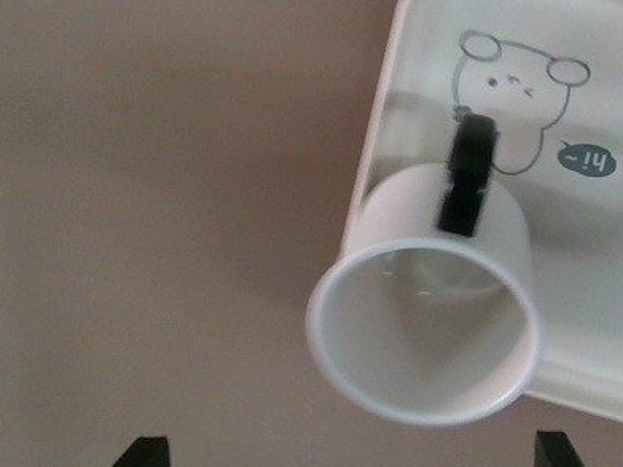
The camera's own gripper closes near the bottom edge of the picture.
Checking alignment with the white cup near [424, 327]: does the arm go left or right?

Easy: right.

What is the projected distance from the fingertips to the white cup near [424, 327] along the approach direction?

16.0 centimetres or so.

